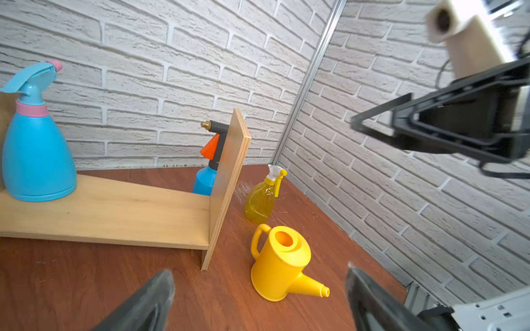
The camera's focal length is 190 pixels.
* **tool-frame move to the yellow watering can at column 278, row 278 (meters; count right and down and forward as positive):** 0.036, 0.259, 0.178
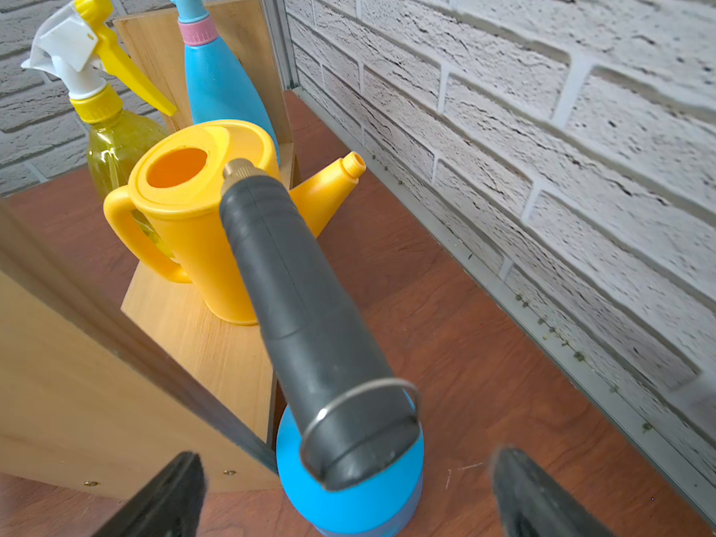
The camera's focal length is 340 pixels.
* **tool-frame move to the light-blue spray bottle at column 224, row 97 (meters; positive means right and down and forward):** -0.129, -0.083, 0.313
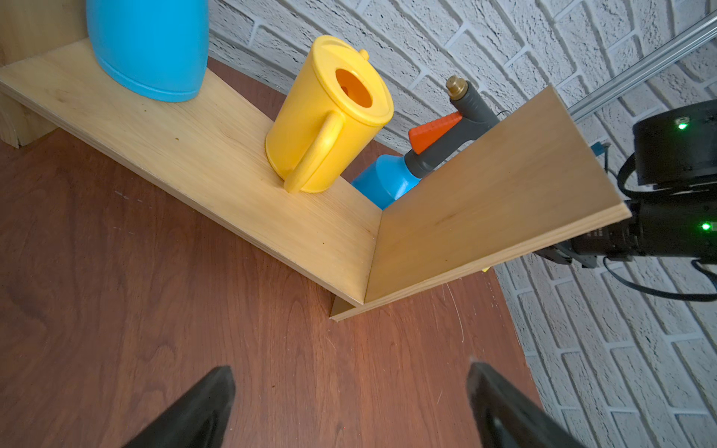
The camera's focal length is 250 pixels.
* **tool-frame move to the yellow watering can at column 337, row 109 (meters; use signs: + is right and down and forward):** -0.013, -0.078, 0.173
